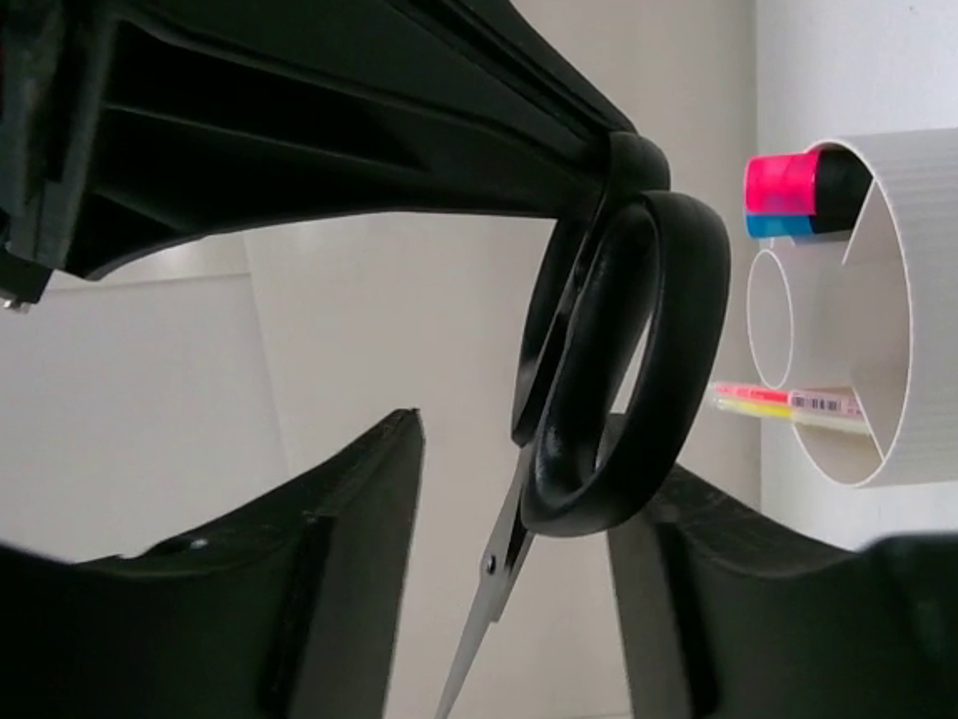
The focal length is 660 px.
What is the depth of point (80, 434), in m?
0.761
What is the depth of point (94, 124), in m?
0.086
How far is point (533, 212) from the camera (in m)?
0.115
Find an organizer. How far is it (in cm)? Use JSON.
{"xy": [927, 312], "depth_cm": 20.9}
